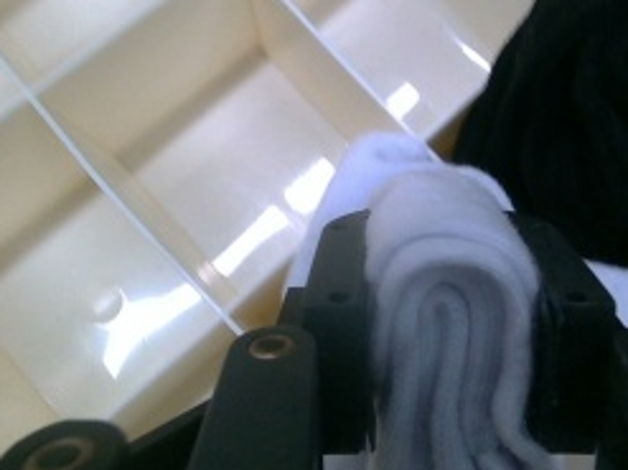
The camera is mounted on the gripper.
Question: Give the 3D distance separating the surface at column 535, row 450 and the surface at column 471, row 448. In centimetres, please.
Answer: 0.9 cm.

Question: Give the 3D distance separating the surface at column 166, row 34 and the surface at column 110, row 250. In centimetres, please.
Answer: 6.4 cm.

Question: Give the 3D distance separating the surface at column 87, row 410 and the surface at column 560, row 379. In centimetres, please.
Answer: 13.4 cm.

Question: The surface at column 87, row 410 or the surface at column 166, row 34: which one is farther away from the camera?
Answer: The surface at column 87, row 410.

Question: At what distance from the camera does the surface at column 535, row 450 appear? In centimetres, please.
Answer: 7.4 cm.

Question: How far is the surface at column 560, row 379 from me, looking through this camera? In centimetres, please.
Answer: 7.0 cm.

